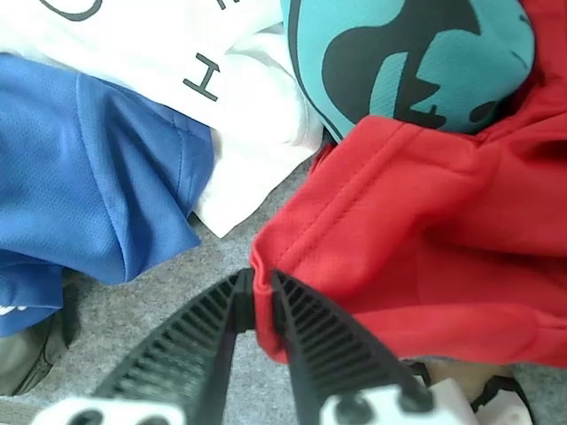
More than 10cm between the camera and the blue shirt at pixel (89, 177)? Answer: yep
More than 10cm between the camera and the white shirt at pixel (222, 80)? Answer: yep
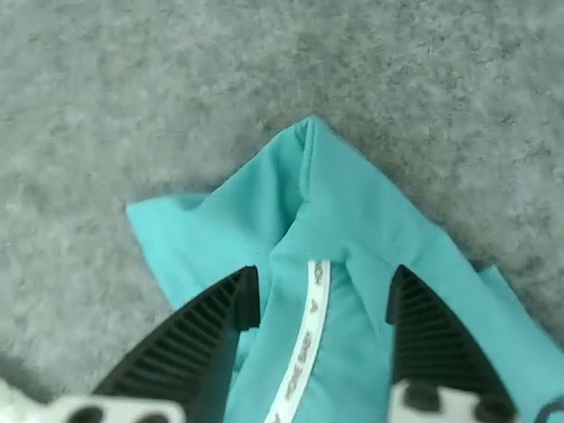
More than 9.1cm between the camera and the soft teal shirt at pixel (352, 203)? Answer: yep
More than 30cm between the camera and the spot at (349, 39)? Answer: nope
